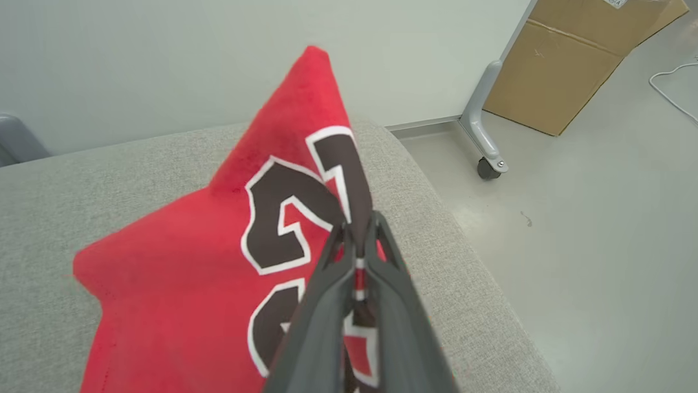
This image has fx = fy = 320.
Depth-wise, of the pale floor at (613, 256) and the point at (32, 68), the nearer is the point at (32, 68).
The image puts the cardboard box at (574, 47) at a depth of 792 millimeters.
The distance from the camera to the point at (23, 61) is 426 millimeters.
The depth at the point at (570, 32) is 769 millimeters.
The estimated depth of the point at (550, 85) from the camera is 901 millimeters.
Weighing the point at (518, 230) against the point at (511, 69) for camera distance, the nearer is the point at (518, 230).
Relative to the camera, the point at (624, 381) sits at a depth of 558 millimeters.
